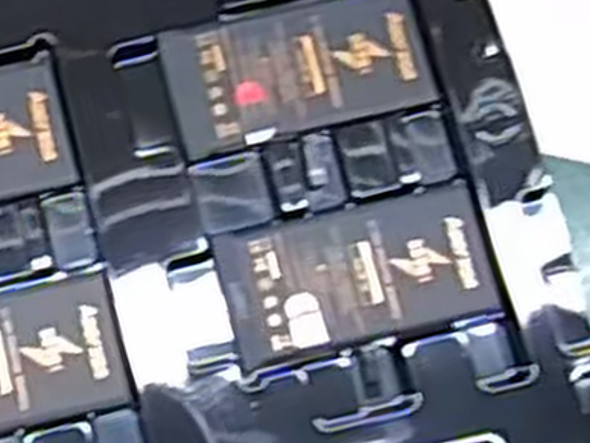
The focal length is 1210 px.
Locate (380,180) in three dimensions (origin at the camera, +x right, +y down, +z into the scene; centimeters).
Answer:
(2.7, -1.3, 41.2)

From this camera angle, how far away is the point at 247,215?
1.314 feet

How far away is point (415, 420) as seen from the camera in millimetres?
389

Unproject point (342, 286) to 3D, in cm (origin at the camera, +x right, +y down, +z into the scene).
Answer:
(1.4, 2.1, 40.0)

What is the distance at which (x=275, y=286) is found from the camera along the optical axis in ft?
1.30

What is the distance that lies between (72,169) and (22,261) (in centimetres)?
3.4

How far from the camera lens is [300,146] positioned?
1.340ft

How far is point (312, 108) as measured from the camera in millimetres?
411

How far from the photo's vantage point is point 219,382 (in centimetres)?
38.4

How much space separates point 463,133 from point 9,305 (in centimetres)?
15.9

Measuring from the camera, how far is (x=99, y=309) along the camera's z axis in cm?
38.4

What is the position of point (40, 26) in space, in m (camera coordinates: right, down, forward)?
(-0.084, -0.065, 0.394)

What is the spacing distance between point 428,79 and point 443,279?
0.220ft

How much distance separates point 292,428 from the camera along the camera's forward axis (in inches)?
15.20

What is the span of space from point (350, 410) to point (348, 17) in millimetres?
131

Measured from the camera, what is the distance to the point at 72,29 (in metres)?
0.40
